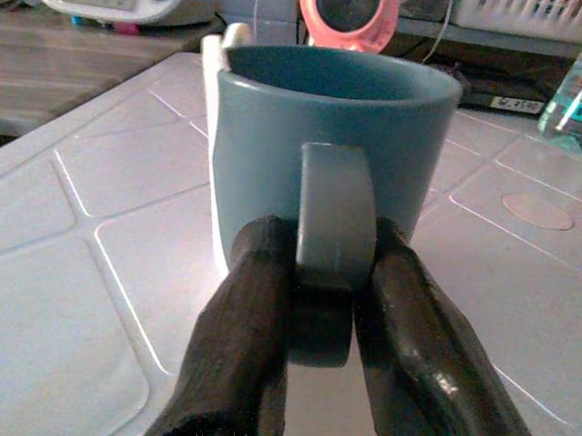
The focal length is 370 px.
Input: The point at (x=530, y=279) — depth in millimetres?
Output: About 194 mm.
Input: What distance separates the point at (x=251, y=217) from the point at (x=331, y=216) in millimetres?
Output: About 39 mm.
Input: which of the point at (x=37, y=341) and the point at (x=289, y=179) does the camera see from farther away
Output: The point at (x=37, y=341).
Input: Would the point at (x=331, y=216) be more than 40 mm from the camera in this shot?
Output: Yes.
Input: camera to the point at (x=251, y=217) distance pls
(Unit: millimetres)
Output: About 105 mm.
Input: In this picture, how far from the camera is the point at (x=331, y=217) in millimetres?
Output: About 70 mm.
